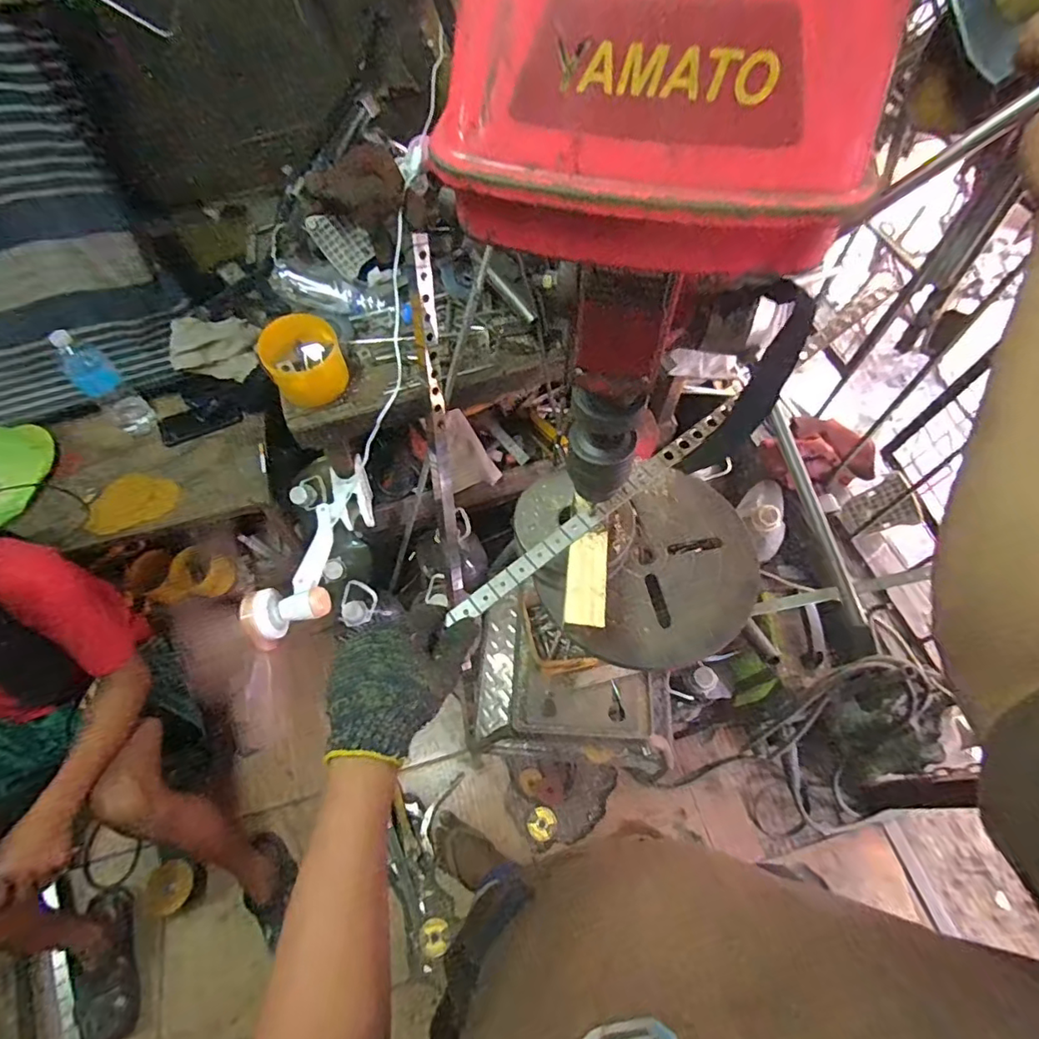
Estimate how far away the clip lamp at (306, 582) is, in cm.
96.9
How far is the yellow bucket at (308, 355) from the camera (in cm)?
85.9
